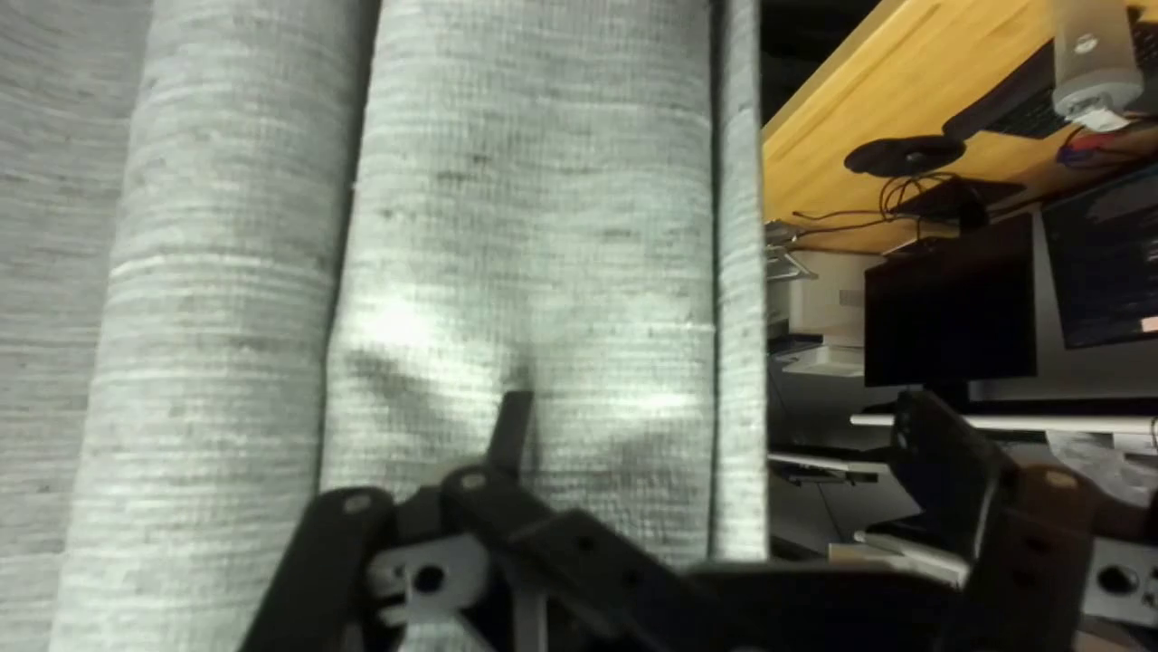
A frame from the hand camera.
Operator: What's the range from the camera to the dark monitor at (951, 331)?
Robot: Estimated at 1658 millimetres.
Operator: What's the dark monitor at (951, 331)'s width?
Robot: 356 millimetres
